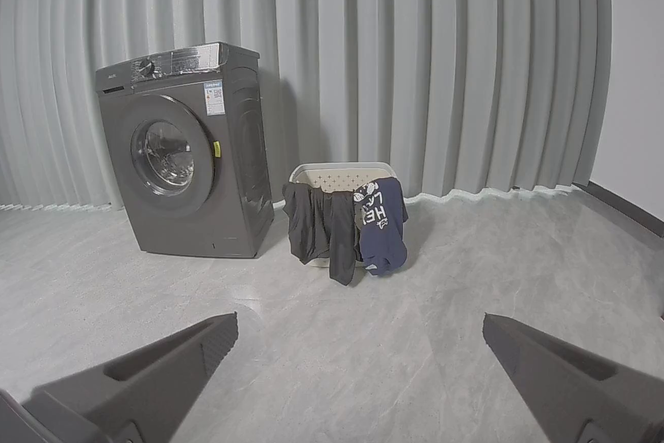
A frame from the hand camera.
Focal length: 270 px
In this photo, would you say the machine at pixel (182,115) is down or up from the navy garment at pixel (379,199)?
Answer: up
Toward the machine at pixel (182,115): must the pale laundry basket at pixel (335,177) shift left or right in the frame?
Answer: left
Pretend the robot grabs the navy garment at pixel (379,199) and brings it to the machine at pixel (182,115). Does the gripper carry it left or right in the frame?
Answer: left
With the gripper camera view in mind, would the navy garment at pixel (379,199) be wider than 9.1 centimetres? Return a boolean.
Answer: True
